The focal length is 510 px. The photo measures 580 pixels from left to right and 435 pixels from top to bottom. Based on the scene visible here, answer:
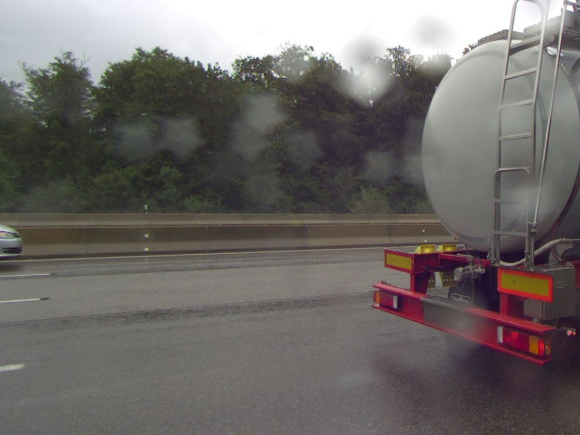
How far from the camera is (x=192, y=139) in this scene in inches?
2628

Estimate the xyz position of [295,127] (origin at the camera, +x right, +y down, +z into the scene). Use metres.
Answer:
(0.95, -13.01, 77.85)

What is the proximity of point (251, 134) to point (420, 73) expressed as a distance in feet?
205

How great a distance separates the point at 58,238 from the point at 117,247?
61.1 inches

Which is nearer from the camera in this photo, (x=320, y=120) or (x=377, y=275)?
(x=377, y=275)

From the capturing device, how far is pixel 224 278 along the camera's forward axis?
33.2 feet

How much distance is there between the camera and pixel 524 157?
3930 millimetres

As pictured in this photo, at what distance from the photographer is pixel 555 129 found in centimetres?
382

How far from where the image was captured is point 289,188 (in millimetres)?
72700

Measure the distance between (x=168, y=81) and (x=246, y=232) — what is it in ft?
172

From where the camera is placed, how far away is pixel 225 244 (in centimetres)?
1764

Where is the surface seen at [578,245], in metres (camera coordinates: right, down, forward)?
(2.60, 0.25, 4.32)

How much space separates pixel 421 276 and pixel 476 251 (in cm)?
105

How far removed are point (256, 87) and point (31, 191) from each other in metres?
28.4

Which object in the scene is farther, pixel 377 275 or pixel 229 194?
pixel 229 194

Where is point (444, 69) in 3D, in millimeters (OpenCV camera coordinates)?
(1427, -1322, 4566)

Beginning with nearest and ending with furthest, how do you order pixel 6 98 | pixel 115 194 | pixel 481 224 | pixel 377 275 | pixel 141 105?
pixel 481 224 < pixel 377 275 < pixel 115 194 < pixel 141 105 < pixel 6 98

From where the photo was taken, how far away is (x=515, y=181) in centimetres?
397

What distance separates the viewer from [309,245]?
18398 millimetres

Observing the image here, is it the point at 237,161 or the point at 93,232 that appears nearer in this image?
the point at 93,232

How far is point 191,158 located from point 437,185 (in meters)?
66.8

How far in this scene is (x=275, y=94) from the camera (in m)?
69.5

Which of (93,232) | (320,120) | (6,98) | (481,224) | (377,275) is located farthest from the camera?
(6,98)
